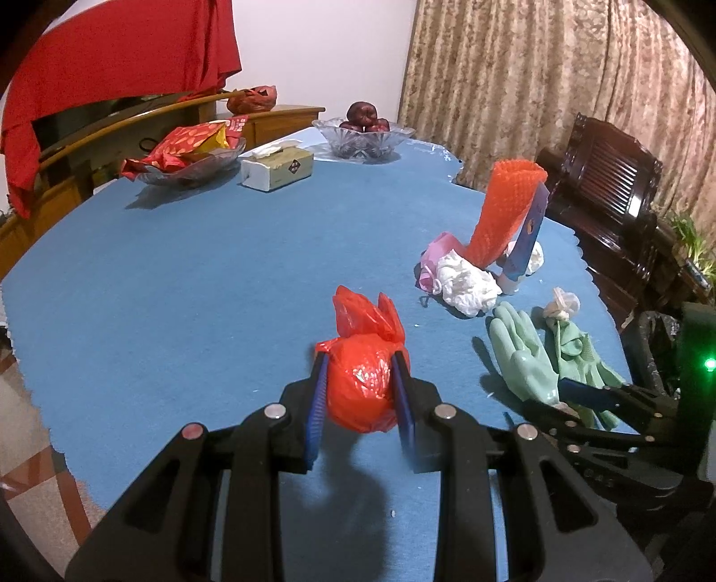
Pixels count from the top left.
**What's the as-the-crow-flies distance from the blue table at [202, 287] to the tissue box at [278, 168]?
a: 10.8in
b: 4.9in
c: 23.5in
d: 51.5in**
a

**What's the as-the-crow-flies distance from the snack dish at [188, 152] to the knotted red plastic bag at [360, 385]?
a: 47.6in
b: 103.1in
c: 22.0in
d: 10.2in**
c

**What's the as-the-crow-flies distance from the spot at pixel [299, 290] to the spot at pixel [216, 329]?
a: 3.6in
b: 1.6in**
a

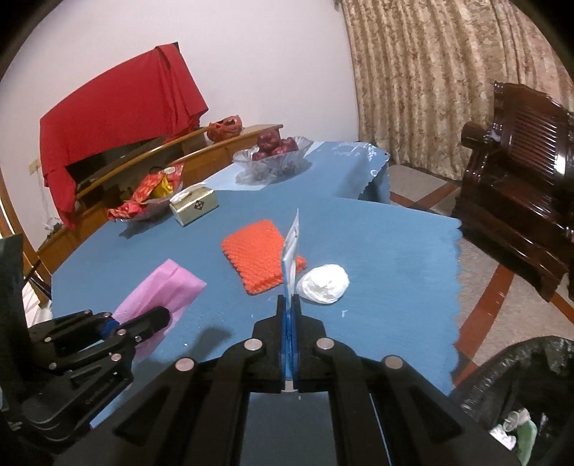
**What's the as-the-crow-flies distance from the spot at pixel [118, 248] to the spot at pixel [234, 100]?
a: 15.9in
b: 30.6in
c: 58.9in**
c

**What's the as-the-crow-flies distance from the spot at pixel [282, 289] to the spot at pixel [344, 134]?
a: 92.7in
b: 131.9in**
a

**What's the as-the-crow-flies distance from the spot at pixel [233, 114] to the spot at pixel [294, 76]?
a: 27.9in
b: 114.4in
c: 56.4in
d: 13.7in**
a

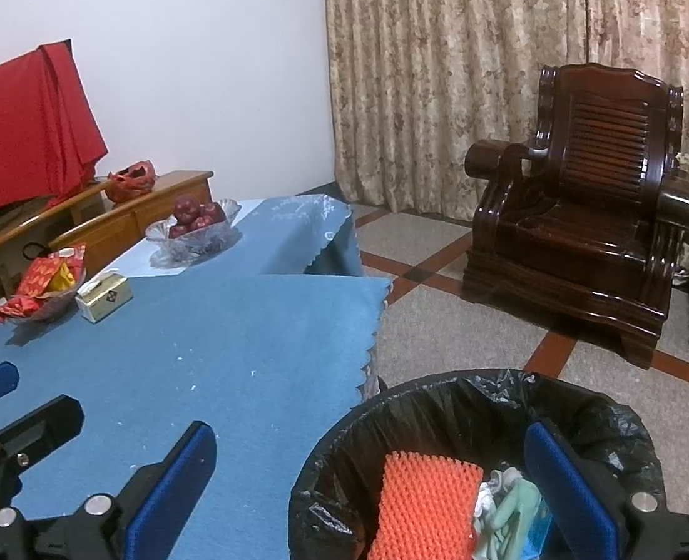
**What's the as-the-crow-flies distance from the spot at pixel [616, 308] to the spot at pixel [264, 422]?
a: 45.5in
b: 70.3in
c: 29.4in
d: 108.8in**
a

**What's the as-the-crow-flies distance from the spot at pixel [201, 503] to the spot at pixel [207, 540]?
a: 1.8in
b: 0.8in
c: 0.4in
d: 3.9in**
a

**What's the as-the-crow-flies distance from the spot at pixel [276, 153] to the spot at pixel [230, 340]?
a: 82.4in
b: 125.2in**
a

